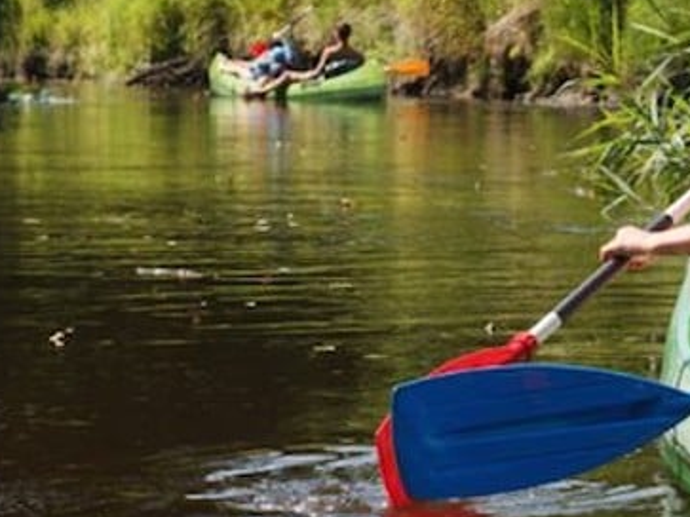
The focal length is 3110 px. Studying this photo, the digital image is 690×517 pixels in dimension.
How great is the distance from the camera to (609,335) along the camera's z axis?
10369mm

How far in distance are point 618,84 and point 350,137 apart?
12.0 m

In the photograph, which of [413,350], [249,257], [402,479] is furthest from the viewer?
[249,257]

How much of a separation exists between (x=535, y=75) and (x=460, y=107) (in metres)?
1.32

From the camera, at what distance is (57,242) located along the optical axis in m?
14.2

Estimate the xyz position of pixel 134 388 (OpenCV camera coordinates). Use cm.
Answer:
(-61, 38, 916)

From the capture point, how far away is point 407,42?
34.8 metres

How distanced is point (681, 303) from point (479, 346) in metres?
1.82

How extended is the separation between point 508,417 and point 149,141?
17.7 m

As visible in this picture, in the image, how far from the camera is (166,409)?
876cm

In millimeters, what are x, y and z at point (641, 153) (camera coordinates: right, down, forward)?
(1131, -405, 11883)

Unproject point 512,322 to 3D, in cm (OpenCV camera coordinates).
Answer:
(57, 22, 1061)

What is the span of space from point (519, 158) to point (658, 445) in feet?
42.5

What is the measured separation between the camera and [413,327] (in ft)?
34.7

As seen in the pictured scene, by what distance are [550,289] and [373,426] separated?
337cm

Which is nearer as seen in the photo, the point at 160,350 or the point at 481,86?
the point at 160,350

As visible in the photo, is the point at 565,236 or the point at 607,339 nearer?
the point at 607,339

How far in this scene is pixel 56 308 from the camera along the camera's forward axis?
37.0 feet

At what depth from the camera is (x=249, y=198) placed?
17.2 meters

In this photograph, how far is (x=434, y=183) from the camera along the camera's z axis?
18225 millimetres

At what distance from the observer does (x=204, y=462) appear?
7.87 metres

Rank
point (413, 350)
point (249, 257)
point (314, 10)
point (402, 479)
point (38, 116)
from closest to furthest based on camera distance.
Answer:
point (402, 479)
point (413, 350)
point (249, 257)
point (38, 116)
point (314, 10)

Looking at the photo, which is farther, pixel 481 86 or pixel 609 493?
pixel 481 86
